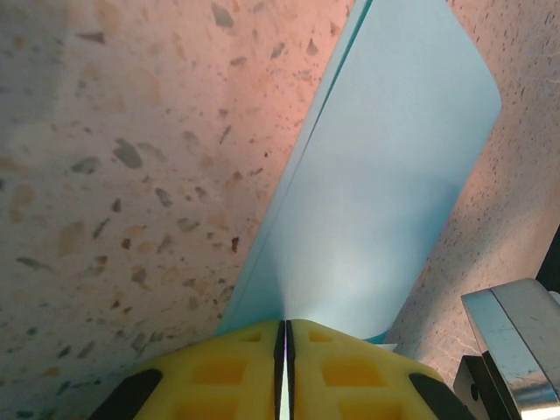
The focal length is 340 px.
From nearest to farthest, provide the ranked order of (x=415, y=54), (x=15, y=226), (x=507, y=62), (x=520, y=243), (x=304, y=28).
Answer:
(x=15, y=226) → (x=304, y=28) → (x=415, y=54) → (x=507, y=62) → (x=520, y=243)

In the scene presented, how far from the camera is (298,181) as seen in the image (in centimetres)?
7.9

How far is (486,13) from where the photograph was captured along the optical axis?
114 millimetres

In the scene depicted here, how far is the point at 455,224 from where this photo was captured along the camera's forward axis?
0.166 m

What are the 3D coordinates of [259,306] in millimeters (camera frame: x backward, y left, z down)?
(-85, 5, 24)

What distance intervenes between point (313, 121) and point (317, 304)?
5.5 centimetres

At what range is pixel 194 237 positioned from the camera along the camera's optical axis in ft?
0.213

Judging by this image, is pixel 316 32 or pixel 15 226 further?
pixel 316 32

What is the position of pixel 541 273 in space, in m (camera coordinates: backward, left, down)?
(-0.511, -0.396, 0.097)

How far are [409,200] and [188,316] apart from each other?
85 mm

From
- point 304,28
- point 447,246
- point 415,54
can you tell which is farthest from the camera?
point 447,246

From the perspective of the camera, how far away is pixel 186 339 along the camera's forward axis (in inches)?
2.85

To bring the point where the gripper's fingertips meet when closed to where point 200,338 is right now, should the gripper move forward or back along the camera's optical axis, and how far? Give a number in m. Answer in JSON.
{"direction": "back", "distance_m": 0.018}

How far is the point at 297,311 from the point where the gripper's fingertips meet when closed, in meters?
0.007

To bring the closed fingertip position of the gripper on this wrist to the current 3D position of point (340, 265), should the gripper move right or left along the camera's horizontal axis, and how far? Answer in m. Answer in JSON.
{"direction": "right", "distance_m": 0.017}

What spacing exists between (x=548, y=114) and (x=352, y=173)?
20.5 centimetres

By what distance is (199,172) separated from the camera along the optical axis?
0.199 feet

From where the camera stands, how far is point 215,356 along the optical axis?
0.226 feet

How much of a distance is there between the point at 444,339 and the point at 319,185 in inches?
8.11

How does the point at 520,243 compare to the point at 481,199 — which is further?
the point at 520,243

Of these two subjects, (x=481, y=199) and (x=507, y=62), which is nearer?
(x=507, y=62)

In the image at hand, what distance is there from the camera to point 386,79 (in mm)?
88

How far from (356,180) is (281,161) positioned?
29 mm

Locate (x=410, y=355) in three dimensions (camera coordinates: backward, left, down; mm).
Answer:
(-192, -74, 83)

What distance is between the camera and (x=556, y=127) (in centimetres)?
24.5

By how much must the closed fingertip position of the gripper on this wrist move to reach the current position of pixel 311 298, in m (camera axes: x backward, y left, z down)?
(-0.005, -0.008, -0.009)

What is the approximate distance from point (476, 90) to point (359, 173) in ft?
0.239
